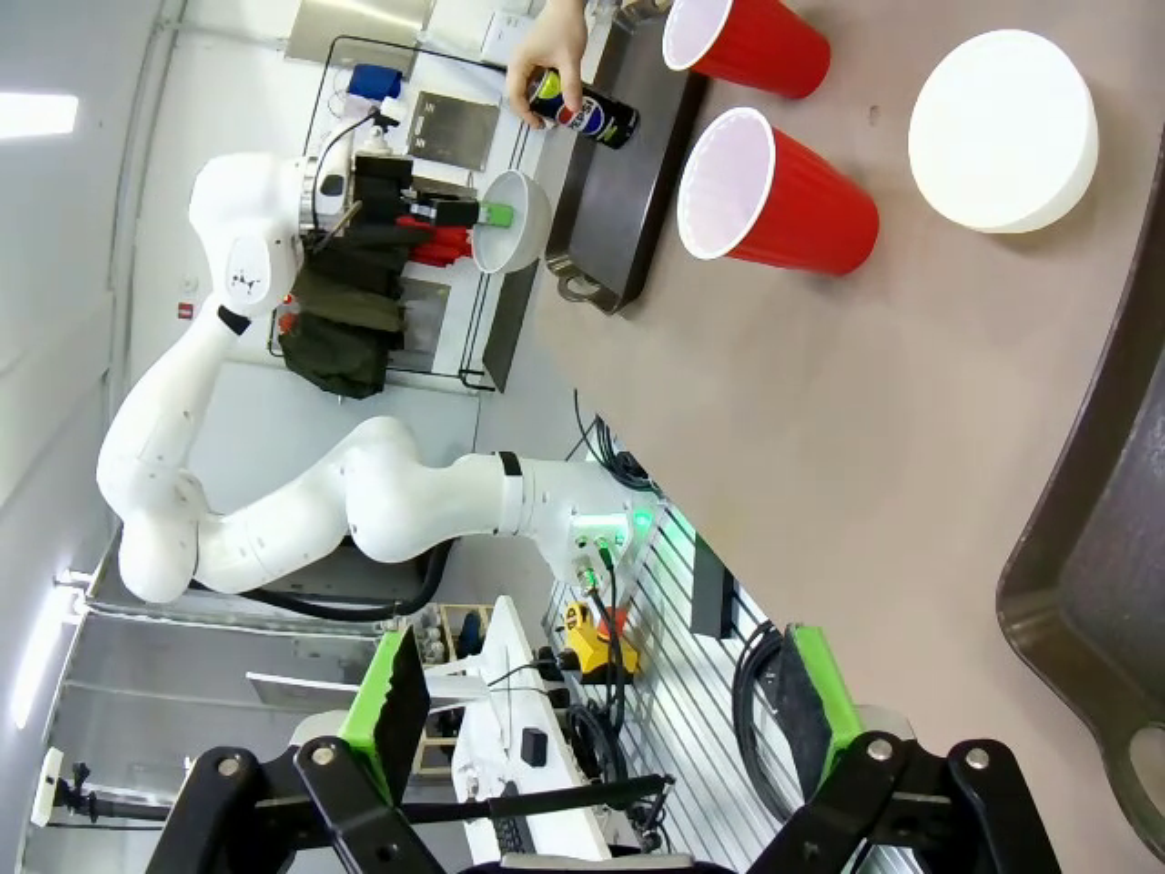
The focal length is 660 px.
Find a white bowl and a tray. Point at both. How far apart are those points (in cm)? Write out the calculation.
White bowl: pixel (503, 250), depth ≈ 70.5 cm
Tray: pixel (1082, 587), depth ≈ 24.2 cm
Offset in the image plane ≈ 43.0 cm
Depth offset = 70.5 − 24.2 = 46.3 cm
Total distance = √(offset in the image plane² + depth offset²) = √(43.0² + 46.3²) = 63.2 cm
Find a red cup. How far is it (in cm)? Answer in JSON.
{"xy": [774, 223], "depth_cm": 34.4}
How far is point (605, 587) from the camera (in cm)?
91.8
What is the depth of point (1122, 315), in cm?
21.1
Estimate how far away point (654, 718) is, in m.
0.830
